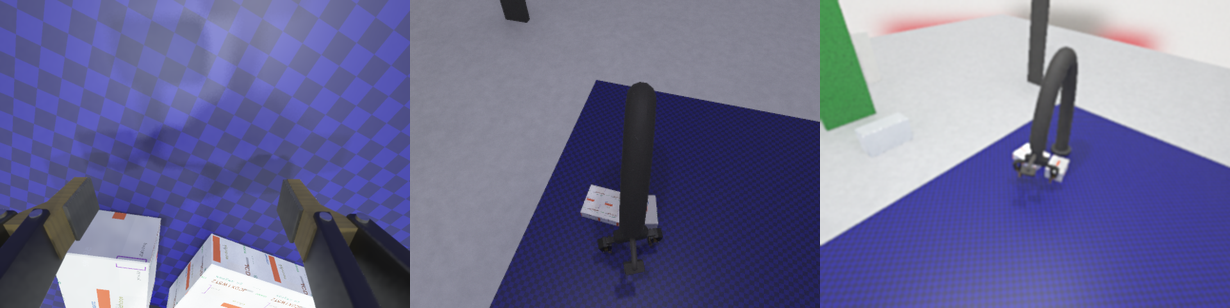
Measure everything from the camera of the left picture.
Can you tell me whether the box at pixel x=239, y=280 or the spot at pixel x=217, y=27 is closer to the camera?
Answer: It looks like the spot at pixel x=217, y=27 is nearer.
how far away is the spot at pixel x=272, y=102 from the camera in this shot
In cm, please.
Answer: Around 13.2 centimetres.
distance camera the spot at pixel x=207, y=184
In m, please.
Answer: 0.164 metres.
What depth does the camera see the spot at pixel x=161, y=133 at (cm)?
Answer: The spot at pixel x=161, y=133 sits about 14.3 centimetres away.
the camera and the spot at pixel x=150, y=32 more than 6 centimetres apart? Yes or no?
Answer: yes
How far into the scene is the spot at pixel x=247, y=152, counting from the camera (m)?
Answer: Somewhere near 0.149 metres.
